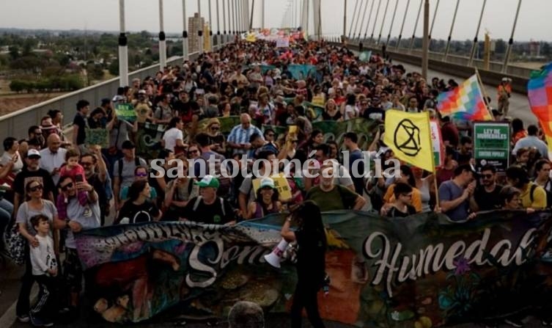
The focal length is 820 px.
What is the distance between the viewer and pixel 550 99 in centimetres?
938

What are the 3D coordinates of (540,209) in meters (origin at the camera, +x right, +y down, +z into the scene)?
(2.55, 0.44, 7.90)

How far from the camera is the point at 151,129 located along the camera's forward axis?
15.8 meters

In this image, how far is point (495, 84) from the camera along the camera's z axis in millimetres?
43188

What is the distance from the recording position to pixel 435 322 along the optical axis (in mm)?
7613

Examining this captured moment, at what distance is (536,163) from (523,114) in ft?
78.6

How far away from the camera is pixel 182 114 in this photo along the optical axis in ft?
51.2

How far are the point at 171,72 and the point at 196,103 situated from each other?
1297 centimetres

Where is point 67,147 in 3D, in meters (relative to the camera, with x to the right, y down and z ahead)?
(-2.84, -0.22, 11.18)

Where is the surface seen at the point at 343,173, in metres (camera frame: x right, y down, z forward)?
(0.75, 0.11, 9.12)

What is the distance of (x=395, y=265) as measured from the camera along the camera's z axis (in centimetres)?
758

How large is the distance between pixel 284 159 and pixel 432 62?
5318 cm

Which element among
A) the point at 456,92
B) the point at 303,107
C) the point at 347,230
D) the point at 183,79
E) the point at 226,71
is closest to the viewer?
the point at 347,230

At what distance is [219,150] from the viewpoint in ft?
38.8

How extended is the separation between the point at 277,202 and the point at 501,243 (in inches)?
90.0

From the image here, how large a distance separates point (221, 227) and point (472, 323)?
8.26 ft

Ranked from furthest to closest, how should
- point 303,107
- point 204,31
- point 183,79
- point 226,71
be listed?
point 204,31 → point 226,71 → point 183,79 → point 303,107

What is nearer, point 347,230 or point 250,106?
point 347,230

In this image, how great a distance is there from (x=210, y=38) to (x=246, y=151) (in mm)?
65530

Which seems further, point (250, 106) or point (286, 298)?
point (250, 106)

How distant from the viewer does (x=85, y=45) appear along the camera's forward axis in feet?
234

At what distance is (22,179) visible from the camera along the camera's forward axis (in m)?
9.27

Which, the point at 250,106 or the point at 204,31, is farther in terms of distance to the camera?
the point at 204,31
